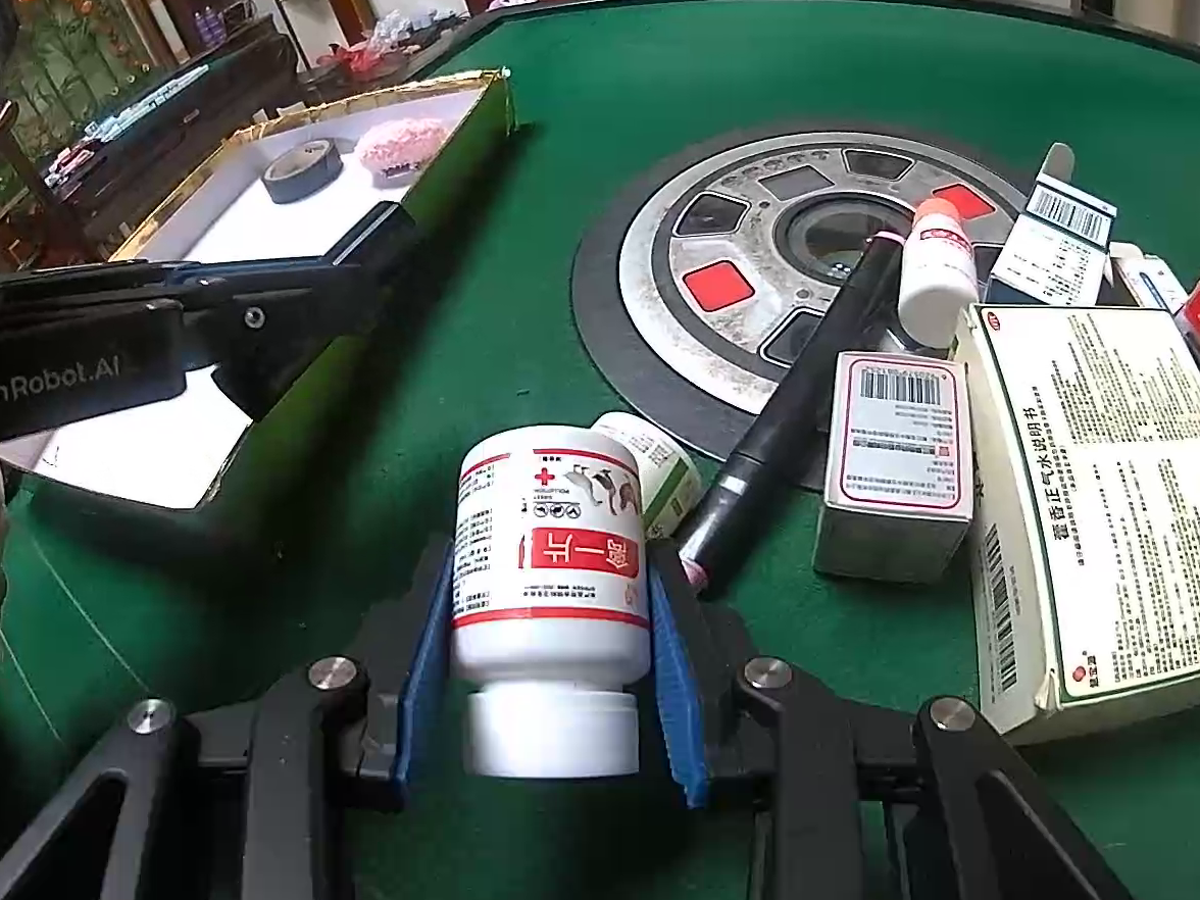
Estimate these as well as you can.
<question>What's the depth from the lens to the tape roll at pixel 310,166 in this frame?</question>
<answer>37.8 cm</answer>
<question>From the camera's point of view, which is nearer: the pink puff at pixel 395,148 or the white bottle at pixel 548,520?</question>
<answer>the white bottle</answer>
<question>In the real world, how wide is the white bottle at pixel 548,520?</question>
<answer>3.2 cm</answer>
